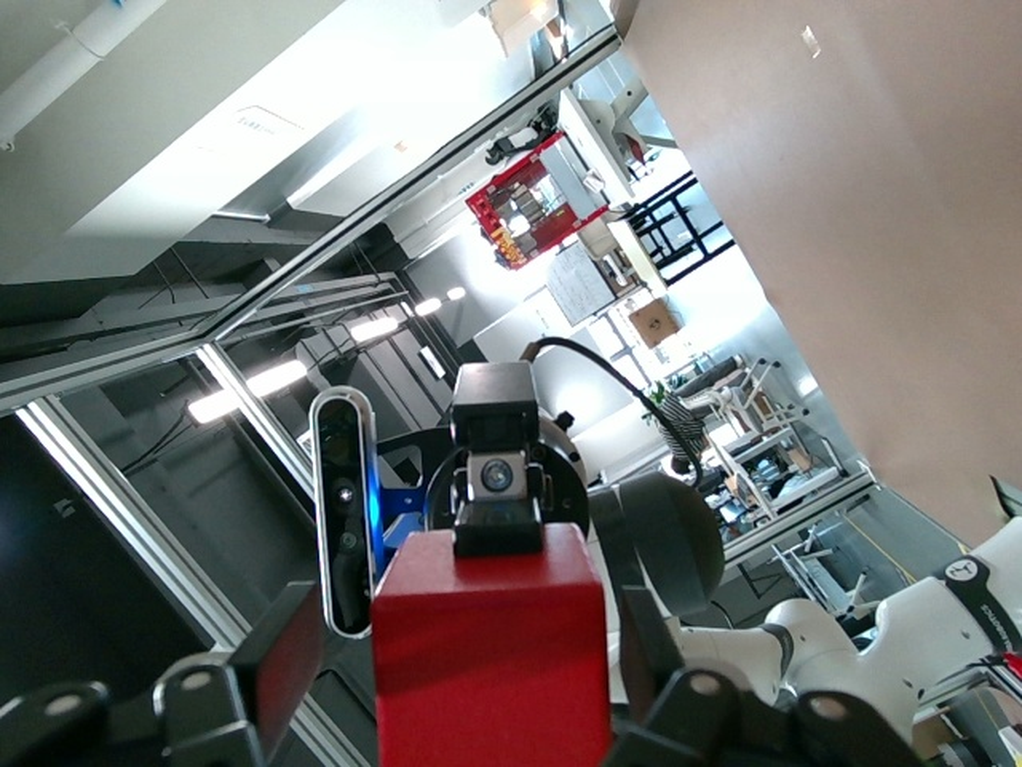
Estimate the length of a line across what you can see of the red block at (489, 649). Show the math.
Real span ≈ 5.1 cm
Endpoints: (375, 654), (606, 644)
Span in pixels = sqrt((606 - 375)^2 + (654 - 644)^2) = 231 px
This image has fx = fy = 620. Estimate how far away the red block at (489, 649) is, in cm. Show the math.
Distance = focal length * real span / span in pixels = 620 * 5.1 / 231 = 13.7 cm
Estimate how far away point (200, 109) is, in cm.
249.5
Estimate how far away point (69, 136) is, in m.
2.506
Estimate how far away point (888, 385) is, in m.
1.028
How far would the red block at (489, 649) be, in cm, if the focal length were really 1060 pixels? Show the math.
Distance = focal length * real span / span in pixels = 1060 * 5.1 / 231 = 23.4 cm
